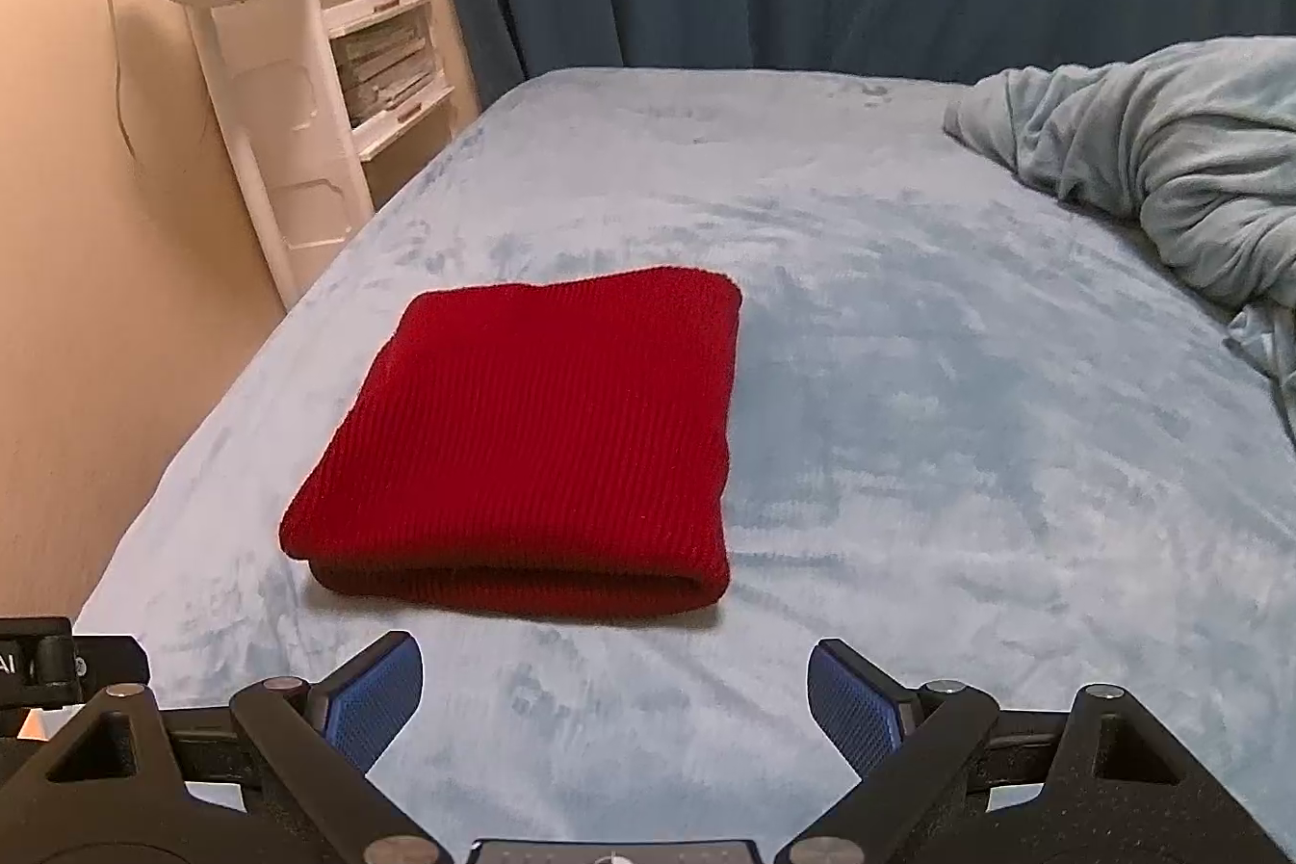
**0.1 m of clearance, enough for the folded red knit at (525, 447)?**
nope

